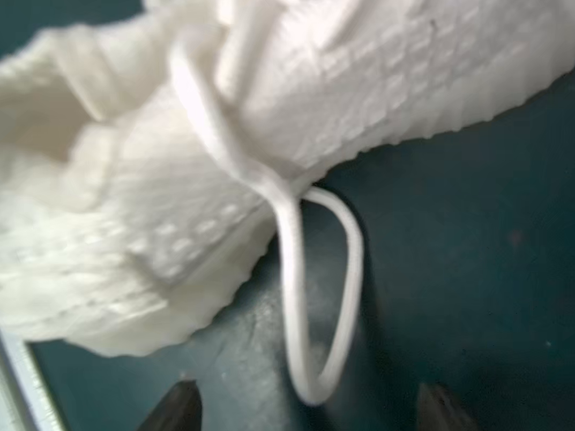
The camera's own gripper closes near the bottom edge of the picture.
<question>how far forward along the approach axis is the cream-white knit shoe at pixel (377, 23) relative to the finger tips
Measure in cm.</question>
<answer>2.4 centimetres</answer>
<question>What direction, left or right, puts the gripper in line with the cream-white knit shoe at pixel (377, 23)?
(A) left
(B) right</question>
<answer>B</answer>
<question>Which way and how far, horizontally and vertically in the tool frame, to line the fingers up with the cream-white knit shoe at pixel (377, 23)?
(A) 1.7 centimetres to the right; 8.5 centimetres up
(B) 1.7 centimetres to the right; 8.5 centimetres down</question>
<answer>A</answer>
